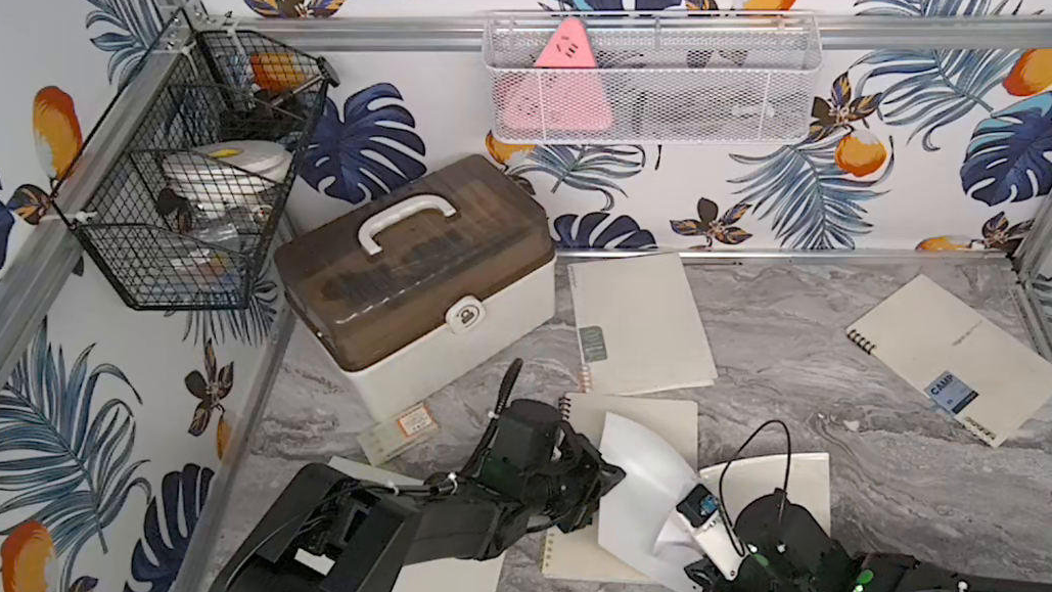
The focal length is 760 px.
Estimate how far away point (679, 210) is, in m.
1.221
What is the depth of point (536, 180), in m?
1.172
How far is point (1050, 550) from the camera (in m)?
0.934
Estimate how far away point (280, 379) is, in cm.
109.2
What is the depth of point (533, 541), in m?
0.935
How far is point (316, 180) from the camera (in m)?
1.168
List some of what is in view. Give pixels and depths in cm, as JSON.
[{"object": "cream spiral notebook", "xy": [637, 328], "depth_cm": 114.1}, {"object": "brown lid storage box", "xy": [410, 285], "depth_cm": 91.9}, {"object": "cream notebook", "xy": [970, 367], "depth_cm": 110.5}]
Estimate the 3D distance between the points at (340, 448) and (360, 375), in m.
0.144
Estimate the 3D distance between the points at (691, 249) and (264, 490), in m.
0.735
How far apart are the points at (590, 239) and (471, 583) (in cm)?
60.2
